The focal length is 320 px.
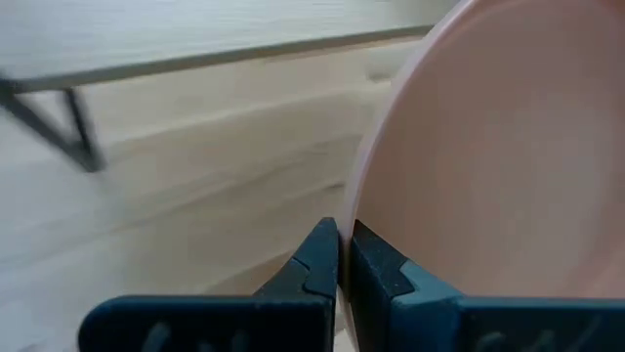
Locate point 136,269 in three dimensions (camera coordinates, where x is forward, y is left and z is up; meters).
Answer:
(0.242, 0.138, -0.070)

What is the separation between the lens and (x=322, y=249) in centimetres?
7.9

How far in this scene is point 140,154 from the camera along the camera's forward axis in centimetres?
25.8

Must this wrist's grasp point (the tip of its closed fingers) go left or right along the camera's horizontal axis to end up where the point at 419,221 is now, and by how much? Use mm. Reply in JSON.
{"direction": "right", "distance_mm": 30}

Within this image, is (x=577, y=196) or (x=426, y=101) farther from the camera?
(x=577, y=196)

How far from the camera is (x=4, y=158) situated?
0.223 metres

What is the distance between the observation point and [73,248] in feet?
0.754

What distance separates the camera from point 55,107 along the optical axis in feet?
0.789

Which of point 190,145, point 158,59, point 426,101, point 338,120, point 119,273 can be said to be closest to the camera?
point 426,101

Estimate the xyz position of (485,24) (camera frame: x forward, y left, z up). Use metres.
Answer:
(0.109, -0.059, 0.053)

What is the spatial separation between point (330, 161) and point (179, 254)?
163 mm

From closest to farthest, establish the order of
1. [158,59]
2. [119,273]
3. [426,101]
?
[426,101] → [158,59] → [119,273]

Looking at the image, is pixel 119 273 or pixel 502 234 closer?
pixel 502 234

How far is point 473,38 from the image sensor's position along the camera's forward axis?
10.8 centimetres

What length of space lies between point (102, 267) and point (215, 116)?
150 millimetres

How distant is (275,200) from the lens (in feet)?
0.964

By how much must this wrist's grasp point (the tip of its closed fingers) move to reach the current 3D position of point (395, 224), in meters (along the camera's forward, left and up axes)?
(0.007, -0.020, 0.002)

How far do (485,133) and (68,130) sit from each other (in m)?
0.283

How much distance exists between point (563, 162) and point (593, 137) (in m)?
0.018

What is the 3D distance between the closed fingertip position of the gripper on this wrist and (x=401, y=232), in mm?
24

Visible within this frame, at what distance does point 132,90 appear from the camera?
10.38 inches

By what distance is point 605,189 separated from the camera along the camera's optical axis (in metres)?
0.153

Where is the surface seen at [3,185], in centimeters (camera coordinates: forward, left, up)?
(22.1, 22.0, -0.4)

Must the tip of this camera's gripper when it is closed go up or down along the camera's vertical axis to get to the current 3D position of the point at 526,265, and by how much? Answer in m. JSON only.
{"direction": "down", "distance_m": 0.022}

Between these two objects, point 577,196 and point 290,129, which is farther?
point 290,129

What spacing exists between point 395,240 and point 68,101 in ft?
0.881

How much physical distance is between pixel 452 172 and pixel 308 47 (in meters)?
0.100
